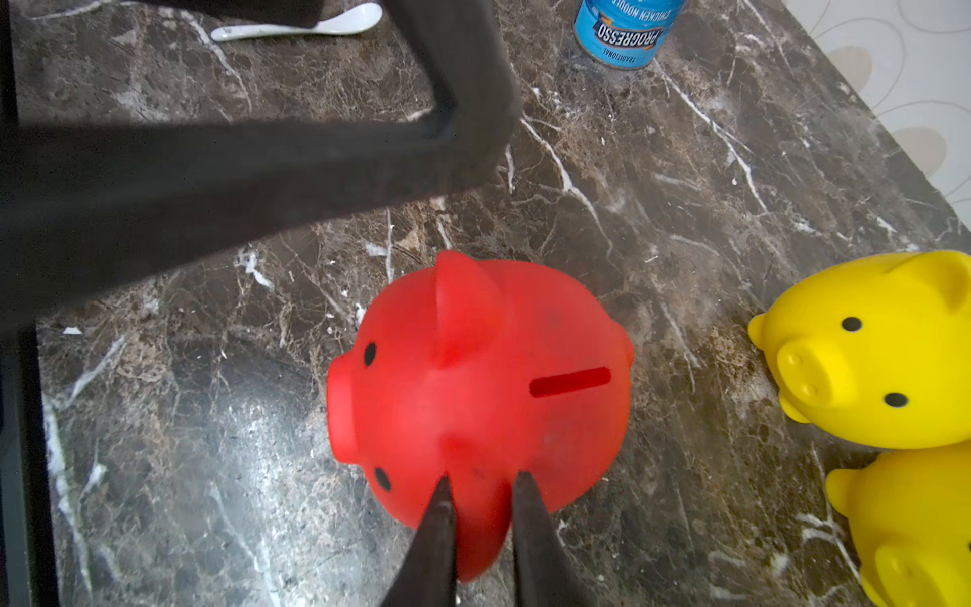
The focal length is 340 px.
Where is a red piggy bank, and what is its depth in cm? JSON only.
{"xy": [480, 384], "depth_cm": 9.5}
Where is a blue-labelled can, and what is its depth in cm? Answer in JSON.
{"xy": [622, 30], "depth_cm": 28.7}
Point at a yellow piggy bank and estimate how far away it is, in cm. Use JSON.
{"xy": [865, 336], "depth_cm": 17.2}
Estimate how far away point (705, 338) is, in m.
0.244
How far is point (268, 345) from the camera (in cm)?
19.9
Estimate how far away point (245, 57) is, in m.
0.257
